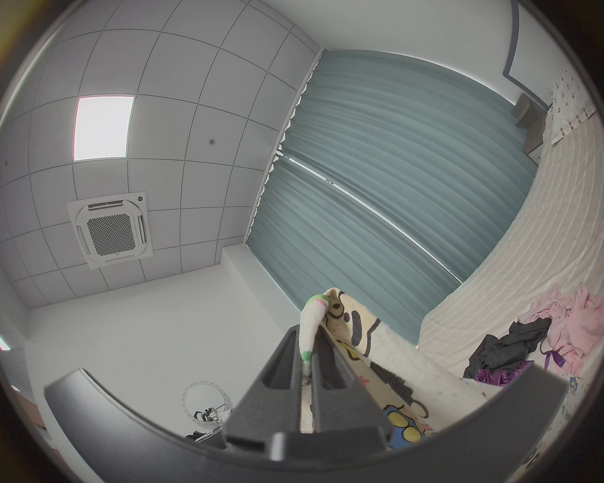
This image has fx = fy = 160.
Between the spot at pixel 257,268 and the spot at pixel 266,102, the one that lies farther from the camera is the spot at pixel 257,268.
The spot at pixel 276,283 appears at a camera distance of 2.5 m.
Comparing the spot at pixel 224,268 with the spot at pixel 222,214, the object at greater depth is the spot at pixel 224,268.
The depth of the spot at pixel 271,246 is 2.5 m.
